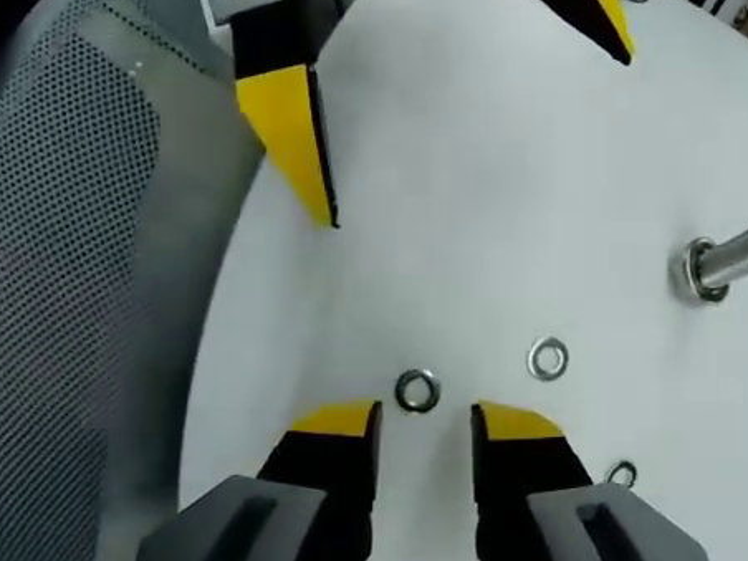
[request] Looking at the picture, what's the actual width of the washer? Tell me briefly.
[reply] Around 1.9 cm, I'd say.
